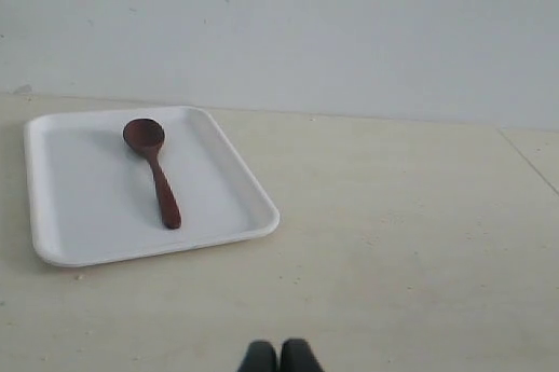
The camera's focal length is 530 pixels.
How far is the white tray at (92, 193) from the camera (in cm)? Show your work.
Real size ≈ 19.7 cm
Edges: (30, 193), (252, 174)
Size in the image = √((252 - 30)² + (193 - 174)²) = 223 px
Depth = focal length × real size / size in the image = 530 × 19.7 / 223 = 46.8 cm
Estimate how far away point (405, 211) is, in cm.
51.2
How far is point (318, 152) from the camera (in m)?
0.596
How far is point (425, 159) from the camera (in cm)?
61.0
